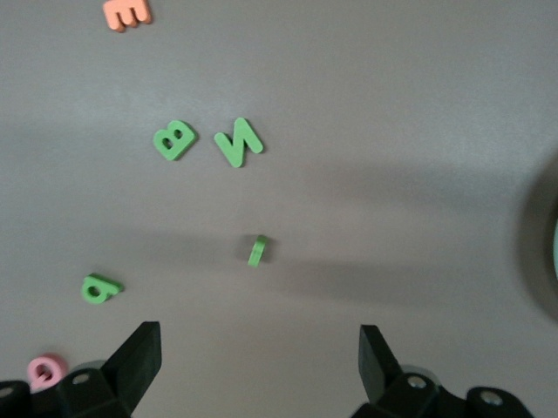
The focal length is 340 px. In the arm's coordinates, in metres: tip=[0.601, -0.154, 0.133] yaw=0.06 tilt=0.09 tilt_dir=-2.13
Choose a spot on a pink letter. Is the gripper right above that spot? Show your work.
Pink letter: at (44, 371)
Spot straight below the gripper: (277, 260)
Gap right in the image ≈ -0.231 m
Gap up in the image ≈ -0.113 m
Image right, in the arm's axes = (cos(yaw), sin(yaw)) = (cos(0.06), sin(0.06)) = (0.998, 0.060)
Image up, in the arm's axes = (-sin(yaw), cos(yaw)) = (-0.060, 0.998)
Move = gap right * image right + gap up * image up = -0.231 * (0.998, 0.060) + (-0.113) * (-0.060, 0.998) = (-0.224, -0.127) m
New position = tip + move = (0.601, -0.154) + (-0.224, -0.127) = (0.377, -0.281) m
Distance to move = sqrt((-0.224)^2 + (-0.127)^2) = 0.257 m
Lined up (within 0.02 m)? 0.257 >= 0.02, so no
